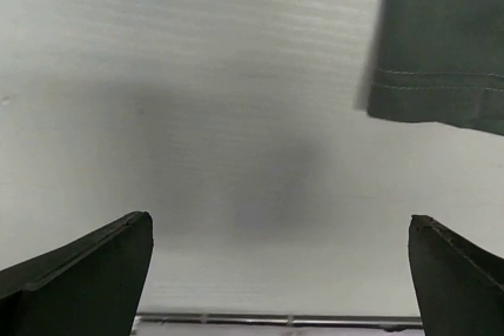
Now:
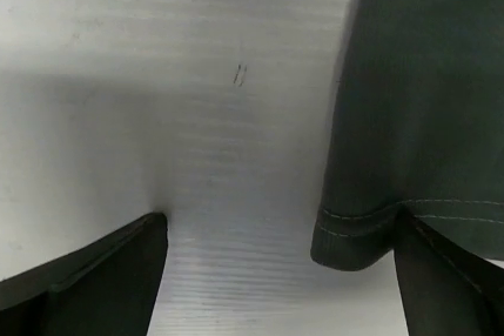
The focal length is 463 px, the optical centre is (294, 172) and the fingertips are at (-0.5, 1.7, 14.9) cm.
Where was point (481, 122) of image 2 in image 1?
[485, 6]
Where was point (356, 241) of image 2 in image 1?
[409, 94]
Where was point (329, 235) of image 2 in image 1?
[385, 89]
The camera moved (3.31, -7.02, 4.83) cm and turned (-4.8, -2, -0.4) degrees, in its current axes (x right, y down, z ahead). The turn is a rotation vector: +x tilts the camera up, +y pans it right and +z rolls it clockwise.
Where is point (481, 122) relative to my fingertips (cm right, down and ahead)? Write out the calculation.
Match in image 1: (485, 6)
Lens distortion: small
Without the rotation = (485, 6) rotated by (4.8, 2, 0.4) degrees = (513, -41)
Disparity in y = -41 − 122 = -163 px
Pixels from centre = -41 − 172 = -213 px
Depth = (focal length × move down − pixels from centre × move ahead) ÷ disparity = (463 × (-7.02) − (-213) × 4.83) ÷ (-163) = (-3250.26 − (-1028.79)) ÷ (-163) = -2221.47 ÷ (-163) = 13.6 cm
Right of the camera = (x − centre x) × depth ÷ focal length = (481 − 294) × 13.6 ÷ 463 = 5.5 cm
Down from the camera = (y − centre y) × depth ÷ focal length = (122 − 172) × 13.6 ÷ 463 = -1.5 cm
From the fingertips = (right, down, depth) − fingertips = (5.5, -1.5, 13.6) − (-0.5, 1.7, 14.9) = (6.0, -3.2, -1.3) cm
Would the fingertips close on that exact spot? no
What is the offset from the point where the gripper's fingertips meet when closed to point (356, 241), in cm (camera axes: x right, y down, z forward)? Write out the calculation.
Match in image 1: (409, 94)
Lens distortion: small
Without the rotation = (409, 94) rotated by (4.8, 2, 0.4) degrees = (429, 53)
Disparity in y = 53 − 241 = -188 px
Pixels from centre = 53 − 172 = -119 px
Depth = (focal length × move down − pixels from centre × move ahead) ÷ disparity = (463 × (-7.02) − (-119) × 4.83) ÷ (-188) = (-3250.26 − (-574.77)) ÷ (-188) = -2675.49 ÷ (-188) = 14.2 cm
Right of the camera = (x − centre x) × depth ÷ focal length = (356 − 294) × 14.2 ÷ 463 = 1.9 cm
Down from the camera = (y − centre y) × depth ÷ focal length = (241 − 172) × 14.2 ÷ 463 = 2.1 cm
From the fingertips = (right, down, depth) − fingertips = (1.9, 2.1, 14.2) − (-0.5, 1.7, 14.9) = (2.4, 0.4, -0.7) cm
Would the fingertips close on that exact spot? maybe
